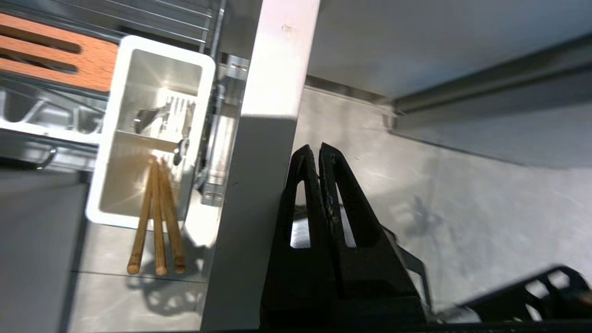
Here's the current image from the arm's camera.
### If I'm looking through this camera, how far away is the spot at (156,312)?
81.5 cm

### Distance of the spot at (422,192) from the lens?
101.5 cm

### Could you estimate how far the spot at (562,78) is from the camera?
43.9 cm

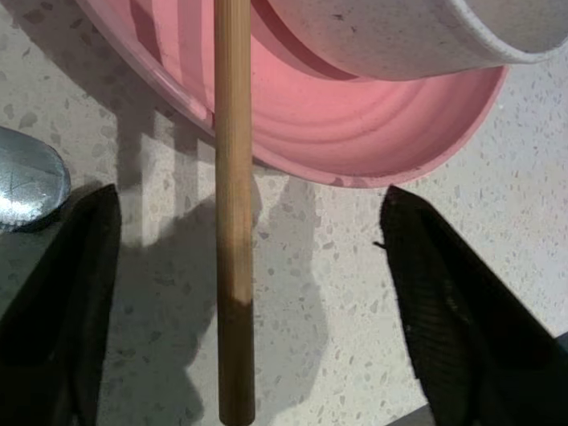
### If I'm looking through this camera, how far away is the spot at (370,232)?
19.7 cm

### Distance of the spot at (309,81) from the lens?
17.0 cm

### Could you estimate how far the spot at (4,221) is from the camera?
10.6 cm

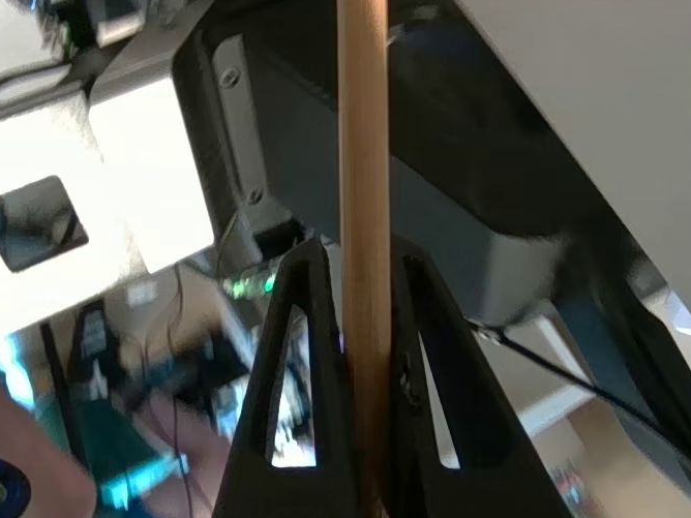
### If I'm looking through this camera, how far away is the spot at (287,65)?
35.6 cm

### Distance of the spot at (77,275) from the lens?
42.4 cm

### Could you estimate how far the spot at (661,239) is from the camera?
17.6 cm

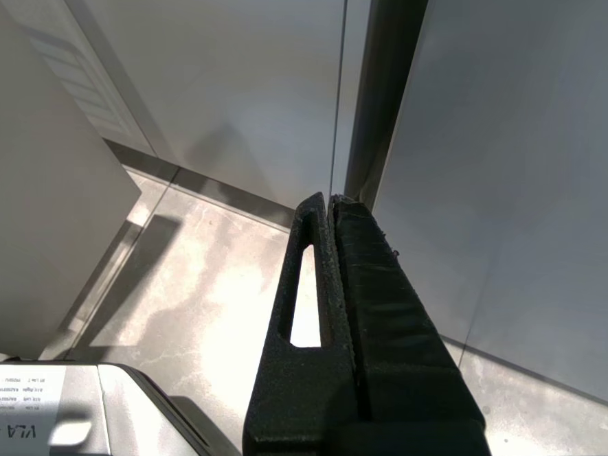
### If I'm looking through this camera, how far away is the spot at (364,115)?
46.2 cm

### Distance of the spot at (564,71) from the lens?
21.8 cm

### Could you estimate how far the cabinet doors seen at (541,183) is from the camera?
29.9 cm

